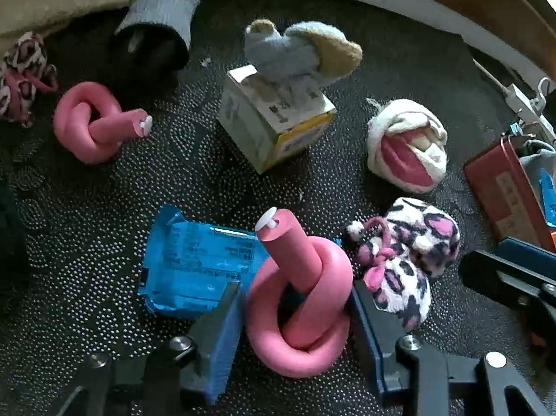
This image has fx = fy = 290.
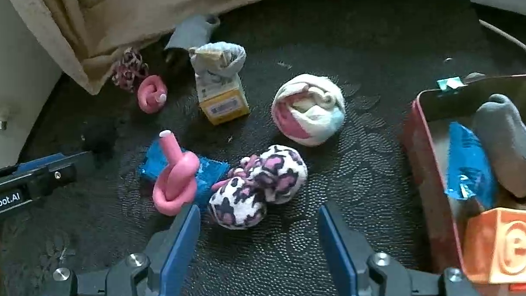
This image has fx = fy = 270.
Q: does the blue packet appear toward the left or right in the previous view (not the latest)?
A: left
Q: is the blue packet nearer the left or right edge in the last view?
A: right
